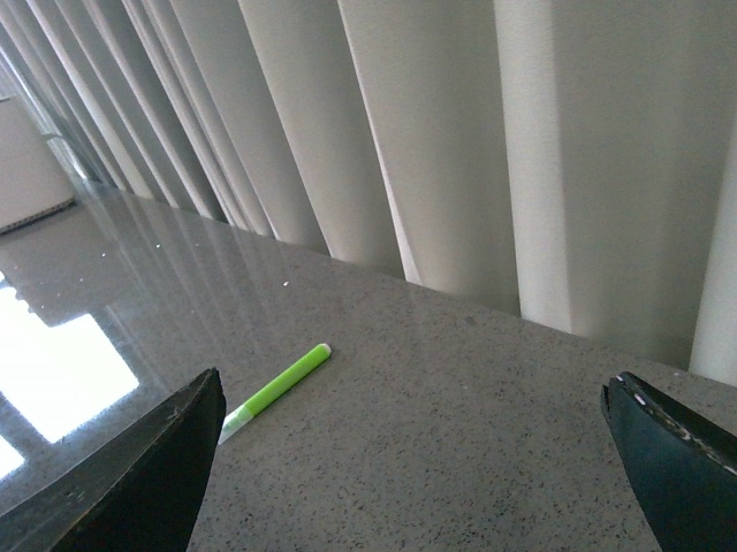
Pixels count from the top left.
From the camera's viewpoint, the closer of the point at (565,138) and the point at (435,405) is the point at (565,138).
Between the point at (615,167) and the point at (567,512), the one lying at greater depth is the point at (615,167).
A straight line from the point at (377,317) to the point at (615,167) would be 260 mm long.
